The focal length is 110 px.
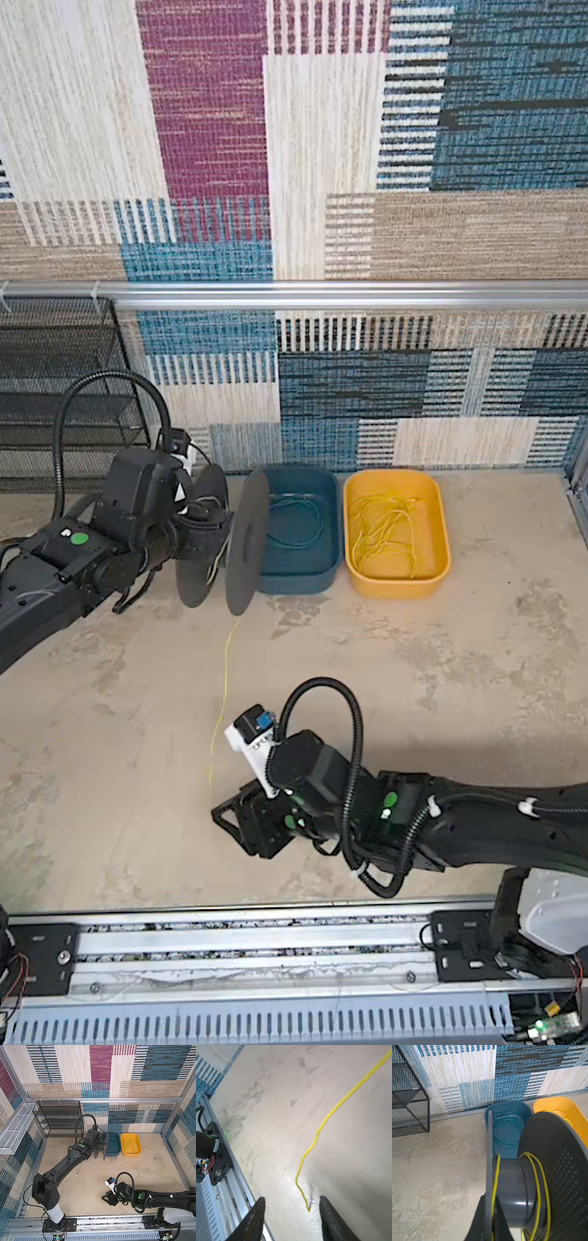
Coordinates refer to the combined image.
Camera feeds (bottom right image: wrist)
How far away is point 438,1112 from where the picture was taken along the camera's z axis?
449 mm

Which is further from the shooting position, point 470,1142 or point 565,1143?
point 470,1142

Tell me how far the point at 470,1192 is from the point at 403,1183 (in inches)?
7.85

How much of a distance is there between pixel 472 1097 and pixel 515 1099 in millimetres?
196

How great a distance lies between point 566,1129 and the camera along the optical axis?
88 millimetres

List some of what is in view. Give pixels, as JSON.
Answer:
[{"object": "yellow cable", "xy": [538, 1194]}, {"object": "dark grey spool", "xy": [514, 1190]}]

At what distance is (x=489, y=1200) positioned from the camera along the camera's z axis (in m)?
0.070

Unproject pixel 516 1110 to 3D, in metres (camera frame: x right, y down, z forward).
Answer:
(0.102, -0.117, 0.415)

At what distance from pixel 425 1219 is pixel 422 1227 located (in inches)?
0.63

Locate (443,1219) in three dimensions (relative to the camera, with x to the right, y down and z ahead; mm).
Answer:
(-122, 189, 299)

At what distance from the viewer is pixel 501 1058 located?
0.336 meters

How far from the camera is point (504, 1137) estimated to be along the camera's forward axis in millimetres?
402

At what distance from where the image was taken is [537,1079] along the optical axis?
0.433 m

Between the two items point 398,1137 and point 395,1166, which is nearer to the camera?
point 395,1166

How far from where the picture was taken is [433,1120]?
43.1cm

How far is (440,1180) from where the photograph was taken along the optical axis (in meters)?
0.338

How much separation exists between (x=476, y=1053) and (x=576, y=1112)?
0.383 metres

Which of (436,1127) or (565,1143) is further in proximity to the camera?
(436,1127)
